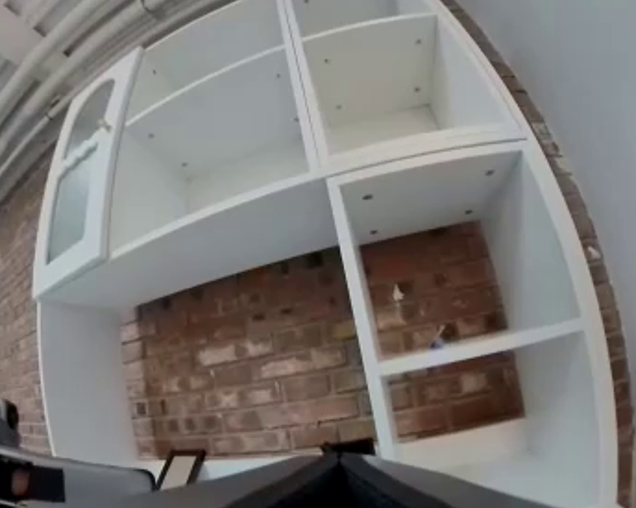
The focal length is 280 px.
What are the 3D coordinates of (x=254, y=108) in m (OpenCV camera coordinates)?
(-0.140, -0.325, 0.604)

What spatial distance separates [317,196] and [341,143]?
1.072 ft

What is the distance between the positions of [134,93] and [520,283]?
3.017ft

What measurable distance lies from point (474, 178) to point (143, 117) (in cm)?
64.8

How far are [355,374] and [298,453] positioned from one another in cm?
23.4

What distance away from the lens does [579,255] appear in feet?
0.85

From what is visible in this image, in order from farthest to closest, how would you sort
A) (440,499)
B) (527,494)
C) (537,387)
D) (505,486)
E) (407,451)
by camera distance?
(407,451)
(537,387)
(505,486)
(527,494)
(440,499)

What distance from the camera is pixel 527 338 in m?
0.25

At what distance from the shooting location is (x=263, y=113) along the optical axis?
624mm

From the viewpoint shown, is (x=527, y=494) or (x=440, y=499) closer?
(x=440, y=499)

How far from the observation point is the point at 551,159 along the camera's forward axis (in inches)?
23.60

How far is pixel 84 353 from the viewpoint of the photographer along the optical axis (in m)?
0.55

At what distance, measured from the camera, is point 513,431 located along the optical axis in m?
0.37

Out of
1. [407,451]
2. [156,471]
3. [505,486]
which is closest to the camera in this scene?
[505,486]

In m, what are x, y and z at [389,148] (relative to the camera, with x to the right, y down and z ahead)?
(0.091, -0.141, 0.364)

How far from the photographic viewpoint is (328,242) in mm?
574

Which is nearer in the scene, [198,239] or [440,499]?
[440,499]

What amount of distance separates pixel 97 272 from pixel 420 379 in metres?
0.69

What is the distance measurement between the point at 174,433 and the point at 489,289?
883 millimetres

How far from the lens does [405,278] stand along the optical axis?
59.6 cm

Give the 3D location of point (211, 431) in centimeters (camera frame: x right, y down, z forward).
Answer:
(-28.3, 43.9, 59.8)

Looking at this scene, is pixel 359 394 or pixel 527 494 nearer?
pixel 527 494

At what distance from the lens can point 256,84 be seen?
552 millimetres
